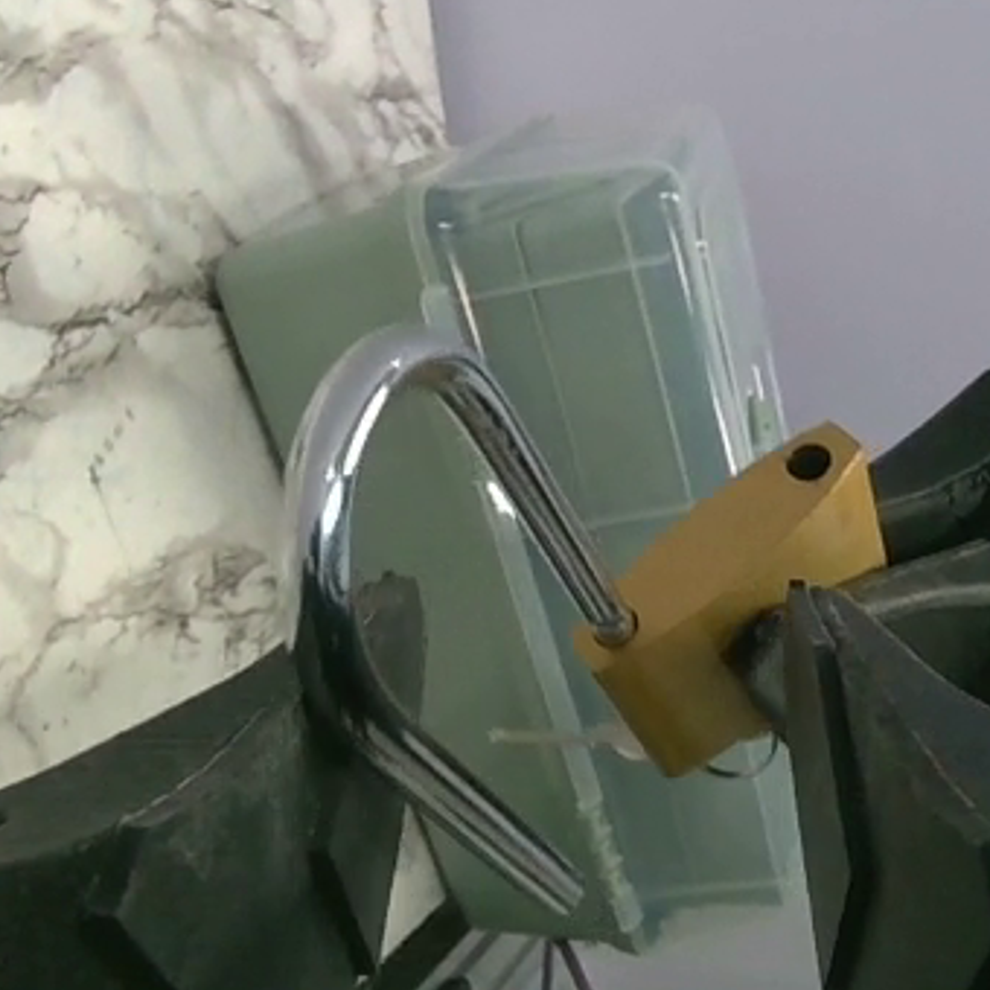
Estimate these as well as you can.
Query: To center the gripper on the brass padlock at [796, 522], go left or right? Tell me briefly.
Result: My answer: right.
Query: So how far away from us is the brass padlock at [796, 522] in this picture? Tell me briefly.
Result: Somewhere near 18.2 cm.
